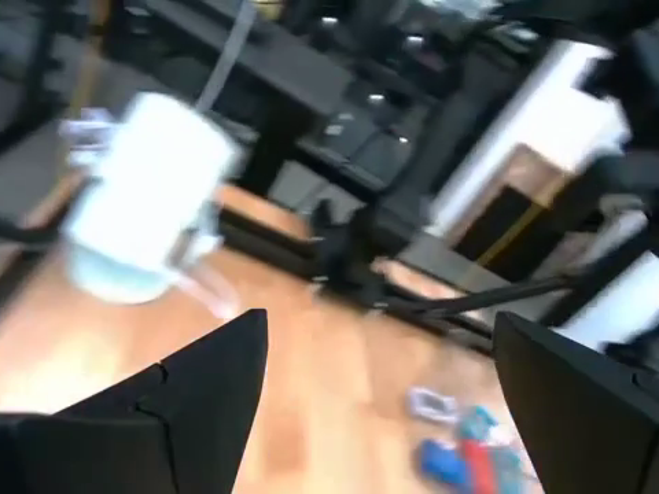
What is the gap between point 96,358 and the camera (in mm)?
387

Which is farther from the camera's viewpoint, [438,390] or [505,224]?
[505,224]

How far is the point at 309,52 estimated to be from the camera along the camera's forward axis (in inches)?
48.39

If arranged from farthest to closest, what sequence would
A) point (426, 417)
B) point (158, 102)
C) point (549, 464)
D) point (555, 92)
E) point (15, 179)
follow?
point (555, 92) > point (15, 179) > point (426, 417) > point (158, 102) > point (549, 464)

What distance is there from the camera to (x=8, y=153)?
1761 millimetres

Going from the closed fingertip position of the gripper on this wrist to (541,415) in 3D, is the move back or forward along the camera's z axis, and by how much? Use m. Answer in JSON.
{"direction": "back", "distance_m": 0.026}

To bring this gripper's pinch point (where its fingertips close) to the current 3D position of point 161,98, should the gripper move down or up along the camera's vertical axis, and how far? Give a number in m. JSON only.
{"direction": "up", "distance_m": 0.156}

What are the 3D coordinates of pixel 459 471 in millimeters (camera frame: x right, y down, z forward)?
(151, 260, 507)

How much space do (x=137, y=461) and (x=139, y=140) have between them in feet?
1.305

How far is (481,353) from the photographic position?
784mm

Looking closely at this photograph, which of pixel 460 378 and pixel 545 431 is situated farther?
pixel 460 378

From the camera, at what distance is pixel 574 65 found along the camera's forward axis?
3.292 m

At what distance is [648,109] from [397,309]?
474mm

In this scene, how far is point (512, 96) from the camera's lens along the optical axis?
11.558ft

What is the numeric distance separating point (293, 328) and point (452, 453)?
244 mm

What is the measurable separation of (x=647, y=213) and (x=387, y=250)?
0.391 m

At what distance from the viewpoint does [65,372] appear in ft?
1.191

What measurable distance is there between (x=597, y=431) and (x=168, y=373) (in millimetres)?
68

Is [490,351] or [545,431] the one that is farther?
[490,351]

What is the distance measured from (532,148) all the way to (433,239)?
103.2 centimetres

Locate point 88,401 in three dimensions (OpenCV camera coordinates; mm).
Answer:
(-35, 22, 64)

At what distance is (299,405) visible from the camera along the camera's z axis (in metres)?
0.471

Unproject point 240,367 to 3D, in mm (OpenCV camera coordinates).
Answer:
(-17, 23, 86)

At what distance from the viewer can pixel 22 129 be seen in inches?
74.12

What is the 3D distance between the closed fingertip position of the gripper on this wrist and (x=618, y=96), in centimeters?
30.8

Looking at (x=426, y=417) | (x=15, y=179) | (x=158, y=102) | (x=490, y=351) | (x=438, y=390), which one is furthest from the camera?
(x=15, y=179)

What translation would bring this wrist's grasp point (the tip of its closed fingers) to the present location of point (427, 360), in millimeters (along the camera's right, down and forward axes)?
(137, 152, 561)
